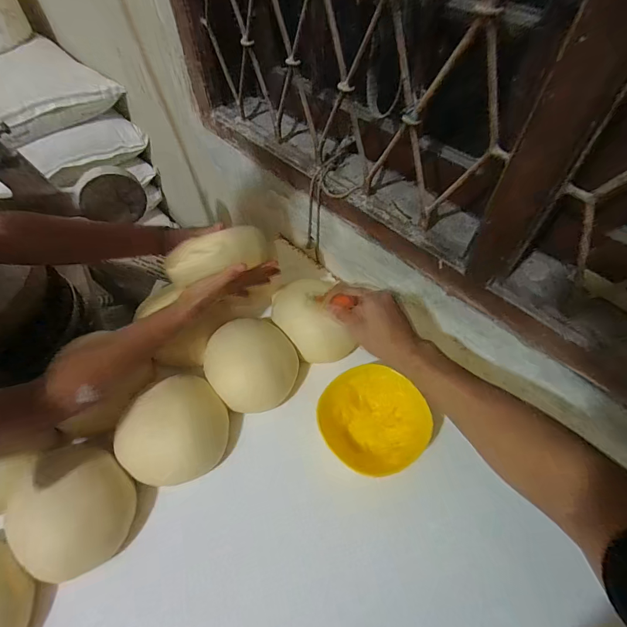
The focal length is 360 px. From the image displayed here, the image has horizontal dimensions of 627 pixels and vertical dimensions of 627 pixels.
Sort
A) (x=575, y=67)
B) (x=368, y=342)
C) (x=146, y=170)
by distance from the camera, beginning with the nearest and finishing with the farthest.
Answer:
(x=575, y=67), (x=368, y=342), (x=146, y=170)

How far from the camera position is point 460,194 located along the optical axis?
21.96 inches

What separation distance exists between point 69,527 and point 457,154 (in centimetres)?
74.9

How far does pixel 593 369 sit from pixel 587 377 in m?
0.018

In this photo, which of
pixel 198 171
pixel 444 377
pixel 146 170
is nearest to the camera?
pixel 444 377

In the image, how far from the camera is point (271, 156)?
697mm

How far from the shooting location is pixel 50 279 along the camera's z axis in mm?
762

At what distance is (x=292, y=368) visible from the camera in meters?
0.610

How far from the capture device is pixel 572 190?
14.22 inches

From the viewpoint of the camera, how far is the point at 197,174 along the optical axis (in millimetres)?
1038

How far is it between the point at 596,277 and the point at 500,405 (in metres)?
0.233

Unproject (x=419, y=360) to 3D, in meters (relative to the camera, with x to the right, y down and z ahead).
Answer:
(0.128, 0.057, 0.437)

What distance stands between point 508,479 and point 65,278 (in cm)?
90.2

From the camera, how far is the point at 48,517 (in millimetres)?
468

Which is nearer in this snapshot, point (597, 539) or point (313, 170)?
point (597, 539)

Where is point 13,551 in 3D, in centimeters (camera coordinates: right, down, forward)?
(-38.1, 30.2, 46.0)

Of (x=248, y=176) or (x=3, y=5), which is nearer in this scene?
(x=248, y=176)

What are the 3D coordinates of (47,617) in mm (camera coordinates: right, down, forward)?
(-347, 397, 473)

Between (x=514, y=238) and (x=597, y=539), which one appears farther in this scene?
(x=514, y=238)

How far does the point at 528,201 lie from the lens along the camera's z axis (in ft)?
1.287

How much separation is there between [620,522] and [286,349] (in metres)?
0.445

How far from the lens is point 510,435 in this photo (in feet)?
1.219

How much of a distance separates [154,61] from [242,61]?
1.205 feet
